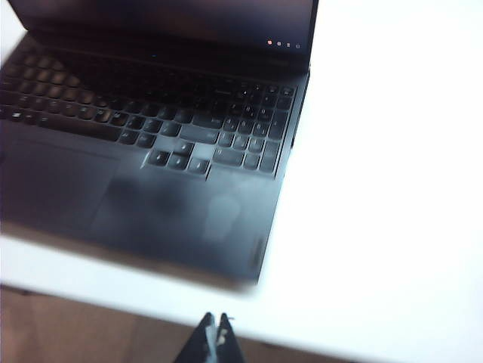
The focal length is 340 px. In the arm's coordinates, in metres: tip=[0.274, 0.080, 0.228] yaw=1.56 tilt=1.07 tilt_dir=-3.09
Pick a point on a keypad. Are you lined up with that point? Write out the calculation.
Keypad: at (226, 135)
Where the gripper would land if lowered vertically: (264, 354)
Error right in the picture ≈ -0.036 m
Error up in the picture ≈ 0.194 m
Picture right, in the arm's axes = (cos(yaw), sin(yaw)) = (cos(1.56), sin(1.56)) = (0.011, 1.000)
Picture up, in the arm's axes = (-sin(yaw), cos(yaw)) = (-1.000, 0.011)
Move = error right * picture right + error up * picture up = -0.036 * (0.011, 1.000) + 0.194 * (-1.000, 0.011) = (-0.194, -0.034) m
Target = tip + move = (0.274, 0.080) + (-0.194, -0.034) = (0.080, 0.046) m
Distance to move = sqrt((-0.194)^2 + (-0.034)^2) = 0.197 m
Lined up (within 0.02 m)? 0.197 >= 0.02, so no
